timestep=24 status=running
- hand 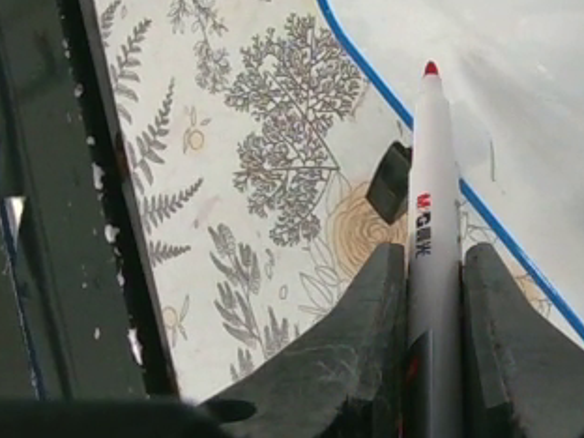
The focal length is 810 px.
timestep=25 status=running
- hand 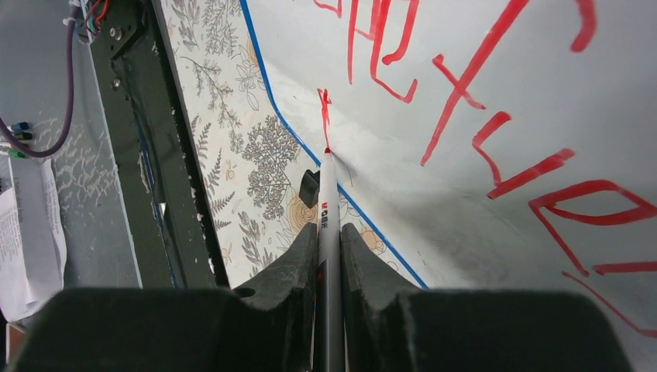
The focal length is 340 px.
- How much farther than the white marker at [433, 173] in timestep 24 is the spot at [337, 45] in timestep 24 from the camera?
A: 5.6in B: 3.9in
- A
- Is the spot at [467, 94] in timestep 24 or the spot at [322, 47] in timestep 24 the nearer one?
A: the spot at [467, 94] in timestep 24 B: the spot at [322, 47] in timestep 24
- A
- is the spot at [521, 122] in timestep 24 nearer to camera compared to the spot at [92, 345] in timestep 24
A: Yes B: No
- A
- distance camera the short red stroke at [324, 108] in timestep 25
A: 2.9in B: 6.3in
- B
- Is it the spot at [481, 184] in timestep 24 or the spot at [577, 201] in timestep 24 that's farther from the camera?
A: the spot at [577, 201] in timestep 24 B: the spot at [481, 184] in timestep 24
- B
